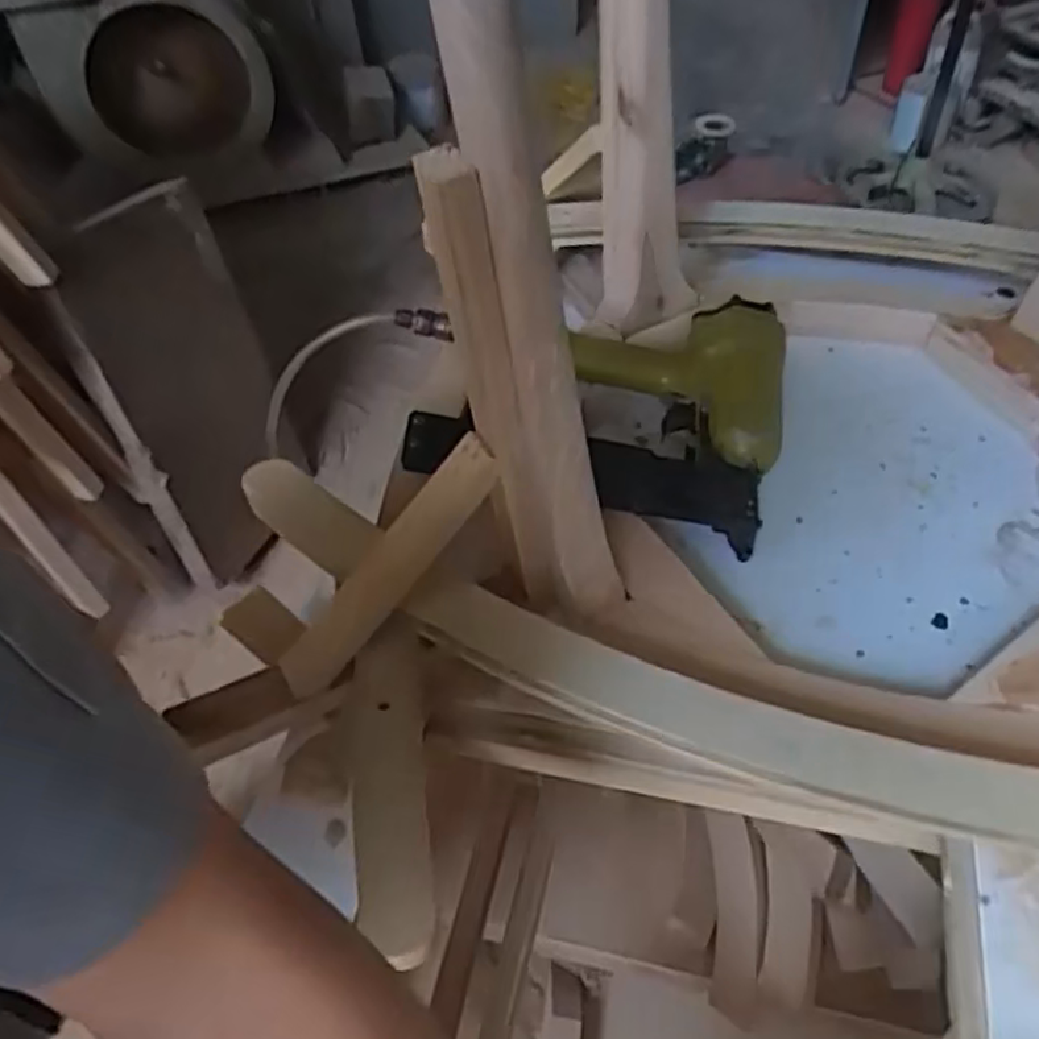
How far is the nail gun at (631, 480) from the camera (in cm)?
74.4
